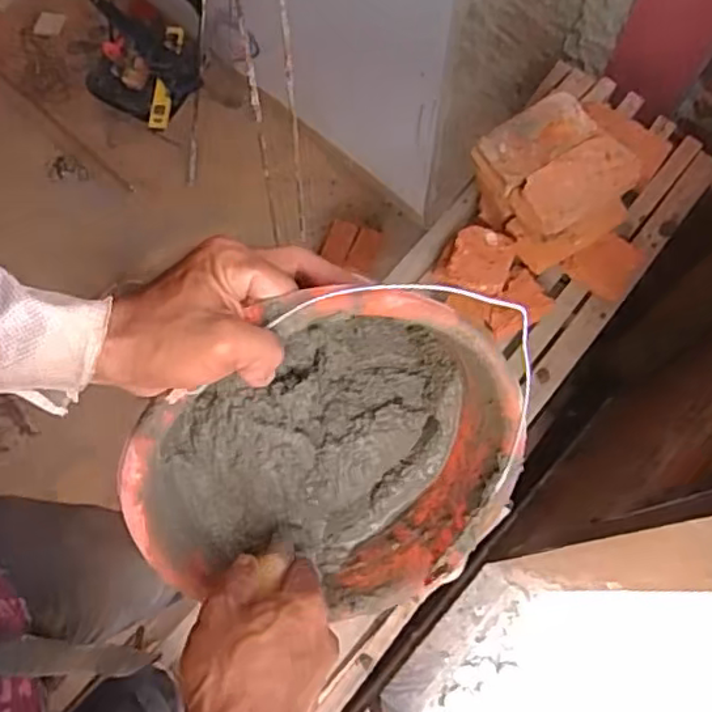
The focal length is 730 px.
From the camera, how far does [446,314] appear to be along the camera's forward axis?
1.330ft

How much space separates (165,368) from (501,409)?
0.647 ft

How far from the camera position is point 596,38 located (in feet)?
5.784

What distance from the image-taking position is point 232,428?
1.628 feet

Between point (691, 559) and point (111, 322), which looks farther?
point (691, 559)

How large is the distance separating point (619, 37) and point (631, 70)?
0.099 meters

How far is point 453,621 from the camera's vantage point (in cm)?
244.8

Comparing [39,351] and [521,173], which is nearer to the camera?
[39,351]

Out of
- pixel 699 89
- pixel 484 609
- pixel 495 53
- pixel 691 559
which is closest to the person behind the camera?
pixel 691 559

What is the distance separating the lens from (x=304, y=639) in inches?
15.72

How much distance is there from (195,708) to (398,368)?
26.2 centimetres

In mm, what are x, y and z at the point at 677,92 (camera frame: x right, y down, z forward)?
(755, -620, 1725)

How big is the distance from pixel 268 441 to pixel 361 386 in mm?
82

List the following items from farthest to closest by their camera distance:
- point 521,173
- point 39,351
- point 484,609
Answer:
point 484,609 → point 521,173 → point 39,351

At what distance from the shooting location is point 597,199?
127.0cm

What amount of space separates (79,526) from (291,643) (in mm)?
324

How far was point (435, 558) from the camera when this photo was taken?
481 millimetres

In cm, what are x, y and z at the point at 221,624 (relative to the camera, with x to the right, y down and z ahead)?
(-7.3, 14.6, 39.7)

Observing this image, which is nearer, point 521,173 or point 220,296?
point 220,296

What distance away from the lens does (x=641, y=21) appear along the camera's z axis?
1651 mm

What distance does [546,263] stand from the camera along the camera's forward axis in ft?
4.414

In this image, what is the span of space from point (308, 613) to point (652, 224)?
131.1 cm

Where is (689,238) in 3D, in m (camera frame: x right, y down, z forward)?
(0.913, -0.321, 2.012)
